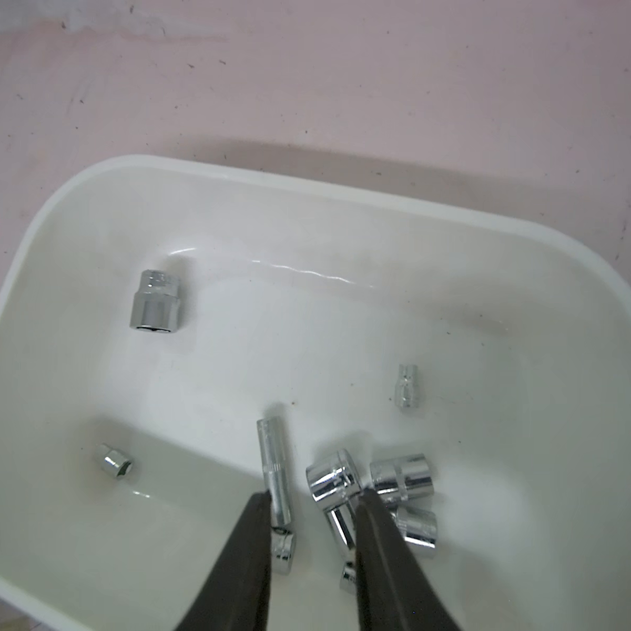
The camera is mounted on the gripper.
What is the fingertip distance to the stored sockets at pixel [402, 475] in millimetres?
81mm
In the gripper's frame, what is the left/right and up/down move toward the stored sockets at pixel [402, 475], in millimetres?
42mm to the right / 47mm down
